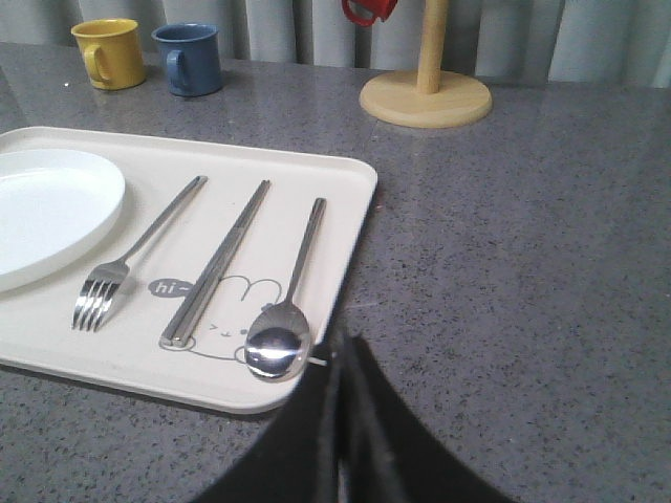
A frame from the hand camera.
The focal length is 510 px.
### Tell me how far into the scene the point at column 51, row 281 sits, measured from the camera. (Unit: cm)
35.5 centimetres.

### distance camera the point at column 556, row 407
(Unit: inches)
10.7 inches.

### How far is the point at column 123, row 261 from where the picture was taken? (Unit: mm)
348 millimetres.

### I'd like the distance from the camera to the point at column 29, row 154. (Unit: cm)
45.7 centimetres.

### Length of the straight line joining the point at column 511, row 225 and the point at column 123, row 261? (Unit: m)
0.284 metres.

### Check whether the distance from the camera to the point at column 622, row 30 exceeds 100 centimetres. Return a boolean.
False

